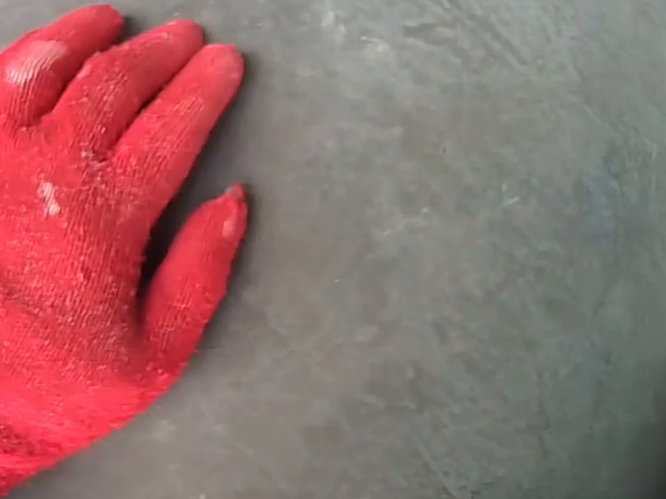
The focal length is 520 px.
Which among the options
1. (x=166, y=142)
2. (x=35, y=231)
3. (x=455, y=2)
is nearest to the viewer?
(x=35, y=231)

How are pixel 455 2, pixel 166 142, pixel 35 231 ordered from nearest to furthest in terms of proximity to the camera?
pixel 35 231 < pixel 166 142 < pixel 455 2

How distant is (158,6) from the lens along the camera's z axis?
0.557ft

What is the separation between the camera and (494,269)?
19.6 centimetres

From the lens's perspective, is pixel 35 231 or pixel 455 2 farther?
pixel 455 2

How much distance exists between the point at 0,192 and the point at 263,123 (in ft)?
0.308

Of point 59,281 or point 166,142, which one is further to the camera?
point 166,142

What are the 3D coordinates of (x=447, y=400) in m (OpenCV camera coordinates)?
(0.043, 0.057, 0.188)

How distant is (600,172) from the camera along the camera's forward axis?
212 millimetres

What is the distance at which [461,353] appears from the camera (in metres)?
0.191

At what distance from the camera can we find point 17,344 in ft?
0.357

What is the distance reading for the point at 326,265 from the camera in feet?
0.592

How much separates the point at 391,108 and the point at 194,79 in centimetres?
7.7

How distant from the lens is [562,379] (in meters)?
0.202

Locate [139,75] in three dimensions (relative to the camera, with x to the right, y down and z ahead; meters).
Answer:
(-0.055, -0.049, 0.136)

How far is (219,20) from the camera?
0.175m

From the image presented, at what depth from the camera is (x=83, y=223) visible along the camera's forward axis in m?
0.118

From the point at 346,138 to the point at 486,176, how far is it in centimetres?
5.9

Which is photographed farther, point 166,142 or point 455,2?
point 455,2

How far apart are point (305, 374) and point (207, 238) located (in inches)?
2.33

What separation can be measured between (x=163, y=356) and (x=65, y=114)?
0.071 meters

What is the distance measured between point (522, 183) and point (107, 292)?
159mm

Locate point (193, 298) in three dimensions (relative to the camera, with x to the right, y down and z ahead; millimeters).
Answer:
(-39, 15, 145)
